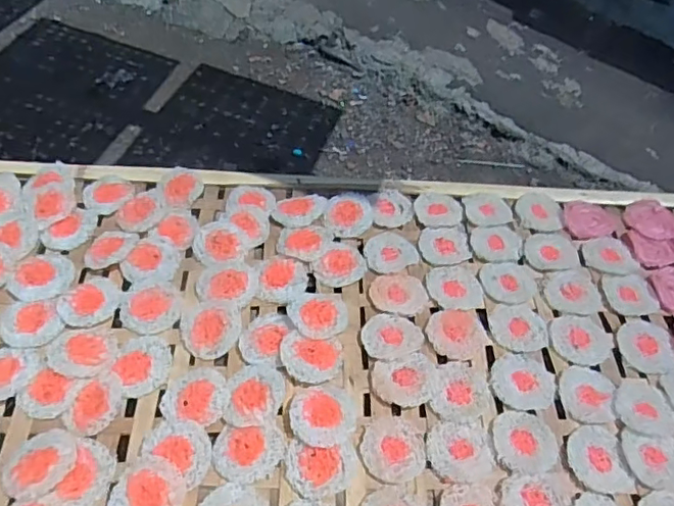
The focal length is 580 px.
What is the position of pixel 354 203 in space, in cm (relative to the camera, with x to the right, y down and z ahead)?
(2.3, -6.3, 73.3)

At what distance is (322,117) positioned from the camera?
1.90 meters

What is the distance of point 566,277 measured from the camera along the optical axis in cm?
69.6

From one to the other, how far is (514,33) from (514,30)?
1.7 cm

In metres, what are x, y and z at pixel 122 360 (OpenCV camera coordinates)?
(-0.223, 0.112, 0.600)

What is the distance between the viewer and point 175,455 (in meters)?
0.54

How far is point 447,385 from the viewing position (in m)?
0.60

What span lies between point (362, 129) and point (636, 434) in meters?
1.47

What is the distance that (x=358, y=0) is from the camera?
6.783ft

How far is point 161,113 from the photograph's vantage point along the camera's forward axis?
1.80 metres

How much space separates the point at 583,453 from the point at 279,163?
138.3 cm

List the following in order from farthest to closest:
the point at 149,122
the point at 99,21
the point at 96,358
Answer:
the point at 99,21 > the point at 149,122 > the point at 96,358

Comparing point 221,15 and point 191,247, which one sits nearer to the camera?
point 191,247

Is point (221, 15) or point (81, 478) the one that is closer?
point (81, 478)

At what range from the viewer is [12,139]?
5.476ft

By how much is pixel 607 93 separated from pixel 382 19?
0.81m

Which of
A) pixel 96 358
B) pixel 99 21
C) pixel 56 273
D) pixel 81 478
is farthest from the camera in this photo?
pixel 99 21

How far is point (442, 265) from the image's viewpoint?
702mm

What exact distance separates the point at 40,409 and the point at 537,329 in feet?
1.73

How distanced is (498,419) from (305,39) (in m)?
1.74

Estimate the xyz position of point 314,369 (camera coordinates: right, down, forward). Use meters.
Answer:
(-0.024, 0.122, 0.602)

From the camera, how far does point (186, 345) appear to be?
619 mm

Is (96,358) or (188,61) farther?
(188,61)
